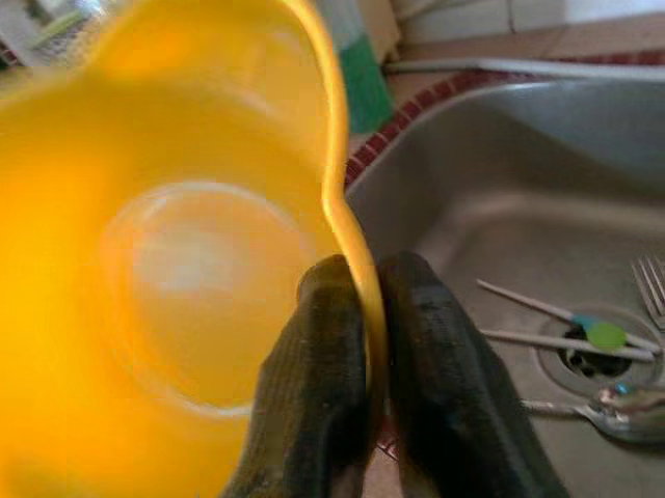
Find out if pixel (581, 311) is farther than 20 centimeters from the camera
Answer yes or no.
Yes.
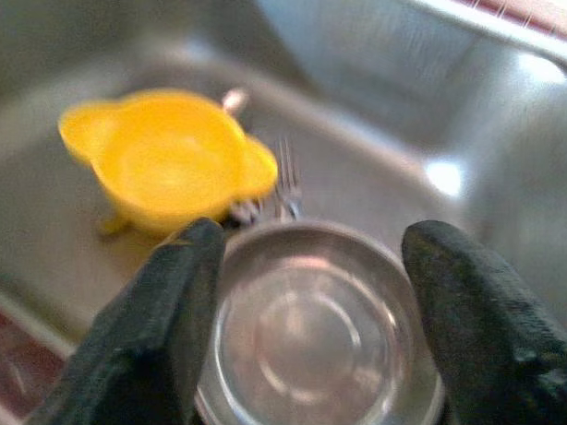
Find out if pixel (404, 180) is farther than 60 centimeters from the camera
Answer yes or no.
No.
